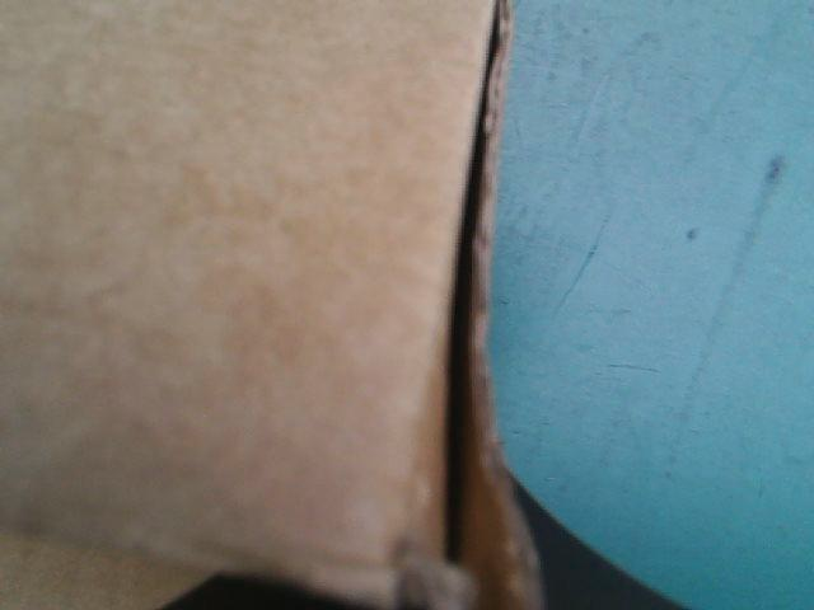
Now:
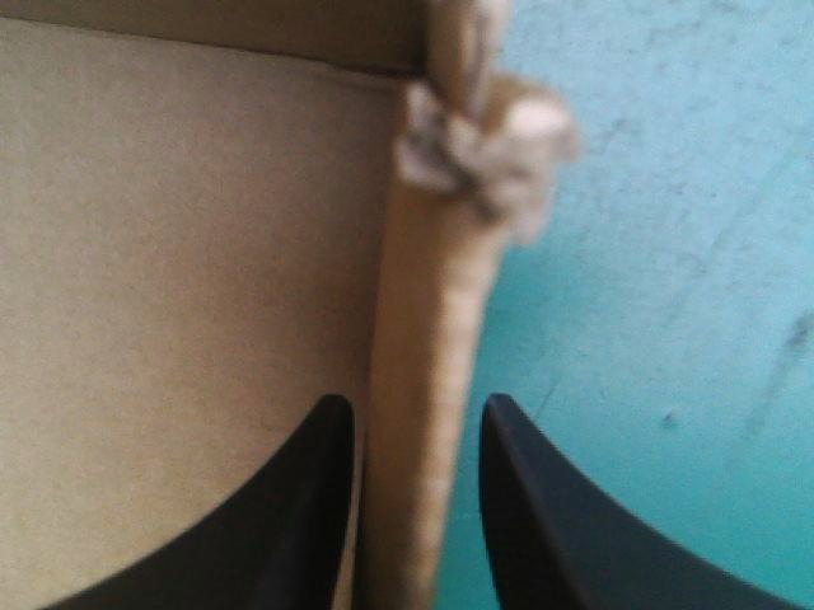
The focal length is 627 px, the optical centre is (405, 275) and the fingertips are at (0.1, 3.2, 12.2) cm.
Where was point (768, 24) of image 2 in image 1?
out of view
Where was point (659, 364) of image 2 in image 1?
[681, 194]
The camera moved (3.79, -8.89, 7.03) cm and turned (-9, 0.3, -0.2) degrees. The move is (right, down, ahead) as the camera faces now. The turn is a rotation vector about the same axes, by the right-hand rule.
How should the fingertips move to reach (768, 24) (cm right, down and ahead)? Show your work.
Match in image 1: out of view, so can't triangulate
Depth by eye: about 13.6 cm
Right of the camera = (x - centre x) * depth / focal length = (768 - 405) * 13.6 / 627 = 7.9 cm
Down from the camera = (y - centre y) * depth / focal length = (24 - 275) * 13.6 / 627 = -5.4 cm
Offset = (right, down, depth) - fingertips = (7.9, -5.4, 13.6) - (0.1, 3.2, 12.2) = (7.8, -8.6, 1.4) cm
Between the fingers? no
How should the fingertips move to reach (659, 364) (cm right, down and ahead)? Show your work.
Match in image 1: (681, 194)
Lens distortion: small
Corrected for the turn = (681, 194) rotated by (9, -0.3, 0.2) degrees = (687, 92)
Parallax in y = 92 - 364 = -272 px
Pixels from centre = 92 - 275 = -183 px
Depth = (focal length * move down - pixels from centre * move ahead) / parallax = (627 * (-8.89) - (-183) * 7.03) / (-272) = (-5574.03 - (-1286.49)) / (-272) = -4287.54 / (-272) = 15.8 cm
Right of the camera = (x - centre x) * depth / focal length = (659 - 405) * 15.8 / 627 = 6.4 cm
Down from the camera = (y - centre y) * depth / focal length = (364 - 275) * 15.8 / 627 = 2.2 cm
Offset = (right, down, depth) - fingertips = (6.4, 2.2, 15.8) - (0.1, 3.2, 12.2) = (6.3, -1.0, 3.6) cm
Between the fingers? no
